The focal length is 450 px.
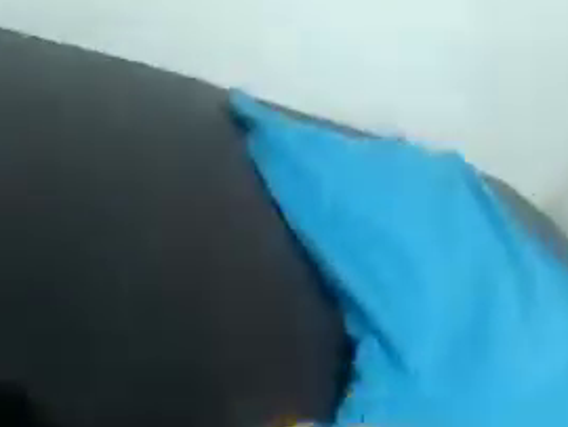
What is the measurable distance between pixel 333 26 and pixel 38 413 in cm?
59.6

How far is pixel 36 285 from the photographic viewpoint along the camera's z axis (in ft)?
0.639

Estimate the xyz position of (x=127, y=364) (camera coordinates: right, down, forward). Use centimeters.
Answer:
(-7.1, 6.6, 18.2)

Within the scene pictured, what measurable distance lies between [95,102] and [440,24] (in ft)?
1.719

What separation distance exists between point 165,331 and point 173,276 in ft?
0.137

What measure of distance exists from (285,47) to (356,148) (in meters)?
0.195

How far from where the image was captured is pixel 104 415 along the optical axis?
15.6cm

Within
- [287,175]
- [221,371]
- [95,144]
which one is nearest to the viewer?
[221,371]

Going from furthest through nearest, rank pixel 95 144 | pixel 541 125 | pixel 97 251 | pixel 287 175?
pixel 541 125, pixel 287 175, pixel 95 144, pixel 97 251

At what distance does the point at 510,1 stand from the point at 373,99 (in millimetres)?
303

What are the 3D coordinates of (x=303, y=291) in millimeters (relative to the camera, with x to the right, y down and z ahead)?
(12, 49, 278)

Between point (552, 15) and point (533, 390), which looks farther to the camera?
point (552, 15)

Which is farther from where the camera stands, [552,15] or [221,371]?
[552,15]

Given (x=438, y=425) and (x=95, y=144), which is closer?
(x=438, y=425)

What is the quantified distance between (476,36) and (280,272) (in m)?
0.593

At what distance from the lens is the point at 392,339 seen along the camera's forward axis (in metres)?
0.255

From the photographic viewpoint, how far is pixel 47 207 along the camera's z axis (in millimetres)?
245

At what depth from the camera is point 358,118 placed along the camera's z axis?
0.705m

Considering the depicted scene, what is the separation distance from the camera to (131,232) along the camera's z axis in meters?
0.261

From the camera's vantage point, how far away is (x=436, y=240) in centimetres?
39.2

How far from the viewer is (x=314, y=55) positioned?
0.622 metres

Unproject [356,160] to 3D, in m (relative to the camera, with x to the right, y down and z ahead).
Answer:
(0.080, -0.059, 0.492)

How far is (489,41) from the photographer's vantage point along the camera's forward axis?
26.20 inches
